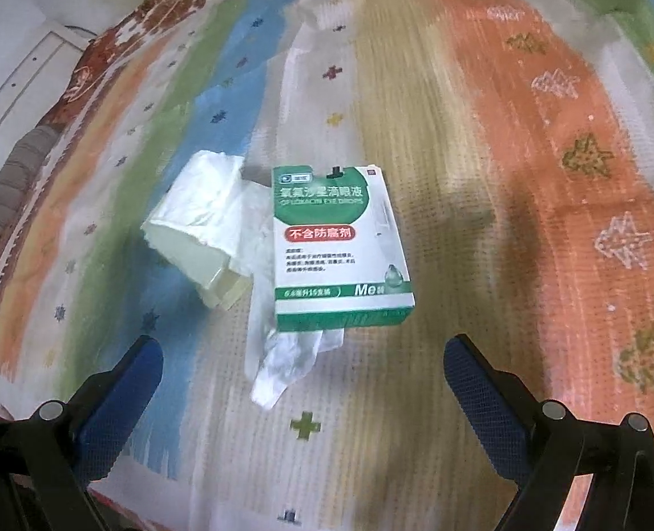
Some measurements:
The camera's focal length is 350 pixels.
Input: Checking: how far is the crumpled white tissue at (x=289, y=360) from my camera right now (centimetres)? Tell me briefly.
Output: I'd say 18 cm.
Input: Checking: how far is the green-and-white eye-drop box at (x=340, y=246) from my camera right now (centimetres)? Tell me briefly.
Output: I'd say 19 cm.
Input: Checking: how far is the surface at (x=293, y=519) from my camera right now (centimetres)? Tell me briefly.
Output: I'd say 15 cm.
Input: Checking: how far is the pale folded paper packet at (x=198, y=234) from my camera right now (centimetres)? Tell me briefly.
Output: I'd say 20 cm.
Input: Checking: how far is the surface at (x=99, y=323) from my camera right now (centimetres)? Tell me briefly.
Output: I'd say 28 cm.
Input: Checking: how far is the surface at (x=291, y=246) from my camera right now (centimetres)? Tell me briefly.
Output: I'd say 18 cm.
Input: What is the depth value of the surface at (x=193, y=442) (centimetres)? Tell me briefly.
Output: I'd say 19 cm.
